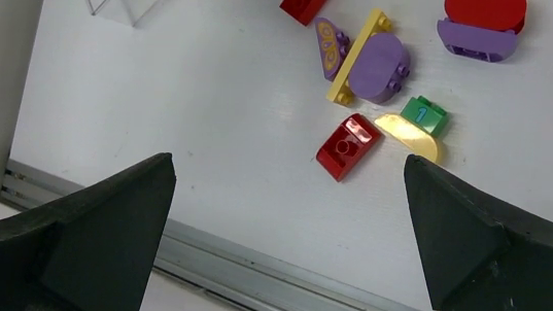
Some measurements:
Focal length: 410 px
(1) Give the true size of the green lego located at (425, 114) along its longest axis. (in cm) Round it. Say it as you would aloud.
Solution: Four centimetres
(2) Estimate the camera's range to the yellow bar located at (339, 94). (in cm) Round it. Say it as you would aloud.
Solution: Thirty-eight centimetres
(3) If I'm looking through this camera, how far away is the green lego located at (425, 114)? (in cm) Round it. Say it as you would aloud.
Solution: Thirty-four centimetres
